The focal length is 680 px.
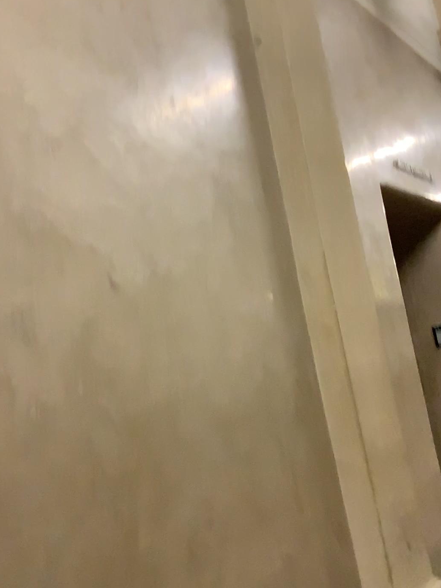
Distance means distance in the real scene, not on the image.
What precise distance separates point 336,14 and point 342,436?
3.17 meters

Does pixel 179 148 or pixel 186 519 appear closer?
pixel 186 519

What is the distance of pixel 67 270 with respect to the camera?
2.24 meters

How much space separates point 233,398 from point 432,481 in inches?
79.6

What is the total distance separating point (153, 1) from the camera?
9.89 ft

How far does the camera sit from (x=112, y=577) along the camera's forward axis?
213cm

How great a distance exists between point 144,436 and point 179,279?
0.68 m

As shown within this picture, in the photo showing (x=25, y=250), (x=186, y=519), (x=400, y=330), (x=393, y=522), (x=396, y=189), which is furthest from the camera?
(x=396, y=189)

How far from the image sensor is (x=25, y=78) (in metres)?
2.27

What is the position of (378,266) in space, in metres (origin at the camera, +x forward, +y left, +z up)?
(4.24, -0.98, 0.17)

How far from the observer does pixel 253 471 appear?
2884mm

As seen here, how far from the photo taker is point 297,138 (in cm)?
364

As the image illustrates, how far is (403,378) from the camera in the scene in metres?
4.27

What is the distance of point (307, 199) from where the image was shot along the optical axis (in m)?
3.56

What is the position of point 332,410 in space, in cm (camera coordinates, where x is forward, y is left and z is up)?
(343, -57, -59)

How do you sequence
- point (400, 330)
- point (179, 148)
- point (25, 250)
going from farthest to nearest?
point (400, 330)
point (179, 148)
point (25, 250)

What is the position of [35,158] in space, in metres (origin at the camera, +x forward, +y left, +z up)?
(2.23, 0.61, 0.45)

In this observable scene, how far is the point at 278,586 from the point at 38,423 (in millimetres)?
1418

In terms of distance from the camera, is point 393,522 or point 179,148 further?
point 393,522

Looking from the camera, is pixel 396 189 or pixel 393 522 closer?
pixel 393 522

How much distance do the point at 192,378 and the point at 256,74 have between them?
178cm

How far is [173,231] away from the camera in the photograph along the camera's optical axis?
9.12ft

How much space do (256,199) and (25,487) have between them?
193 centimetres
